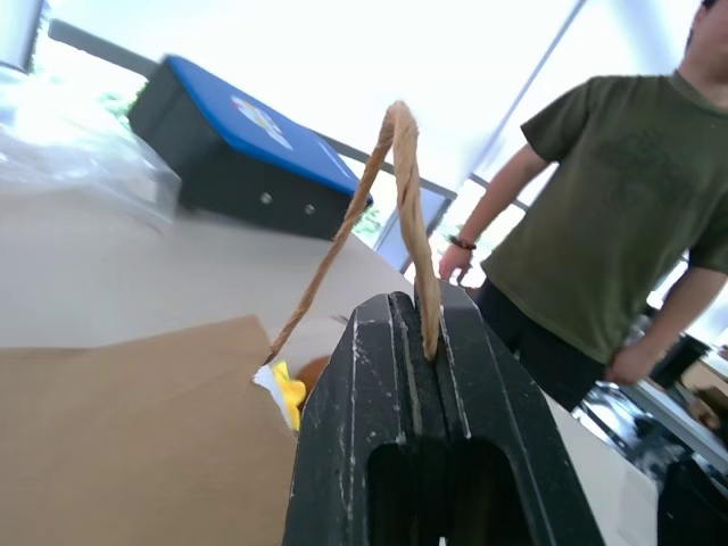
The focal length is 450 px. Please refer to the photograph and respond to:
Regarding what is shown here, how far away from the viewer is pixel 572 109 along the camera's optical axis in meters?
1.031

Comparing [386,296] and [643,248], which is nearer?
[386,296]

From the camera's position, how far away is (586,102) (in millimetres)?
1018

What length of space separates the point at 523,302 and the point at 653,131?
18.10 inches

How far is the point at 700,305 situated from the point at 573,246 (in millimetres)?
307

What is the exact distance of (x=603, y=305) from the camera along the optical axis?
101.8cm

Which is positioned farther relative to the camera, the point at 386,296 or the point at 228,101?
the point at 228,101

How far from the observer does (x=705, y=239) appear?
970 millimetres

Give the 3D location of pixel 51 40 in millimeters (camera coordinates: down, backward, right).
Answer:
(-324, -610, -431)

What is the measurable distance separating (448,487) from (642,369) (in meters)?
1.193

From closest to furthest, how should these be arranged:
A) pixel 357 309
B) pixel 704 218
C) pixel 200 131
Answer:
pixel 357 309, pixel 200 131, pixel 704 218

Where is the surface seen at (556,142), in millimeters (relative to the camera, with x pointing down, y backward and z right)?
(-315, -1061, 458)

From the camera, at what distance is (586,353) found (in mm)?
1046

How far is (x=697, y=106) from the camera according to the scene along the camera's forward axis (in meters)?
0.904

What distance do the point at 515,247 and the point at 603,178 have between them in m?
0.256

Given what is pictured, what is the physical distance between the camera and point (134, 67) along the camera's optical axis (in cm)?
69.3

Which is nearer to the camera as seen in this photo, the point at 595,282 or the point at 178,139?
the point at 178,139

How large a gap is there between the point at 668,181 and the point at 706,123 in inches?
5.23

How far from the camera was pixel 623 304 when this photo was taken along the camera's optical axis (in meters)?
1.023

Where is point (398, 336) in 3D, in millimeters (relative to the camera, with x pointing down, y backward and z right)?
(10, -70, 5)

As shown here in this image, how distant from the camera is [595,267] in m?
1.004

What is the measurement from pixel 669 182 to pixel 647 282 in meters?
0.224

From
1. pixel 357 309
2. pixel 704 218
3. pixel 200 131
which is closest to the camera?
pixel 357 309
